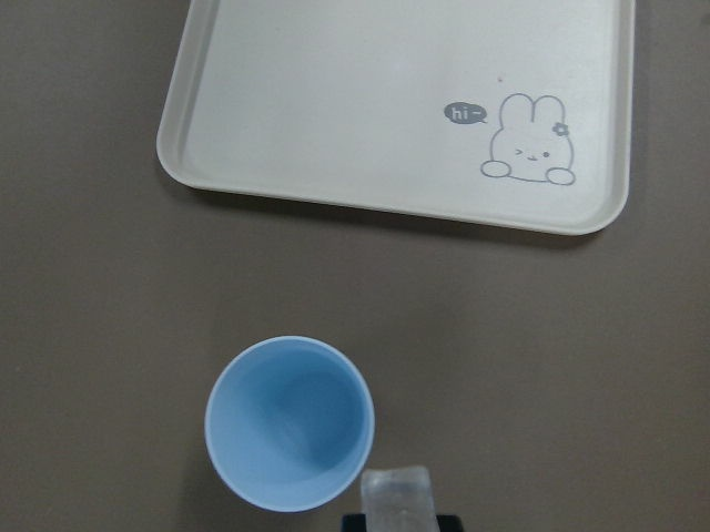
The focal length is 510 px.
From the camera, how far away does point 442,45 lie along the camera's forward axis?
360 millimetres

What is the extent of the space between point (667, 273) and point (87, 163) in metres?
0.390

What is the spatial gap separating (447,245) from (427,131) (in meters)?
0.081

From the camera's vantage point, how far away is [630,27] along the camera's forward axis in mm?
348

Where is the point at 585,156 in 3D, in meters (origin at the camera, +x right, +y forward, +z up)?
(0.149, 0.334, 0.070)

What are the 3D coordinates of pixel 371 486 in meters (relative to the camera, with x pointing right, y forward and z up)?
(0.005, 0.166, -0.072)

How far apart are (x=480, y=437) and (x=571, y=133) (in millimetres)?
204

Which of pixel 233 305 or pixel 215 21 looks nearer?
pixel 233 305

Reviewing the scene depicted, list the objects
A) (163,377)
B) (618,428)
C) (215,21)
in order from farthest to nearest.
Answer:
(215,21) → (163,377) → (618,428)

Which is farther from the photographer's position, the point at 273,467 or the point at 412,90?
the point at 412,90

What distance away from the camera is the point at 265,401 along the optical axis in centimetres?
28.7

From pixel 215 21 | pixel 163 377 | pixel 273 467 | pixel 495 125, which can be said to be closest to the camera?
pixel 273 467

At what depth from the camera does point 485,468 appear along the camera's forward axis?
296mm

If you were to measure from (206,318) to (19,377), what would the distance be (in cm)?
12.6

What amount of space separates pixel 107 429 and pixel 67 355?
0.182 ft

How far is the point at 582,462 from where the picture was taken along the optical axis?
294 millimetres

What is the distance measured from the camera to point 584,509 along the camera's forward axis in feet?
0.945

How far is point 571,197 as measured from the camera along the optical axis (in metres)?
0.329

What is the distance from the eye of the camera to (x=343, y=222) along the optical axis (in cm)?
33.7

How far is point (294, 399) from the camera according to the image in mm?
302

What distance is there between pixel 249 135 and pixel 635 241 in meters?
0.262

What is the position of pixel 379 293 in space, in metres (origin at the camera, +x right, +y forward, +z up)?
(0.015, 0.324, -0.018)

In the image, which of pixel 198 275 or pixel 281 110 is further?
pixel 281 110
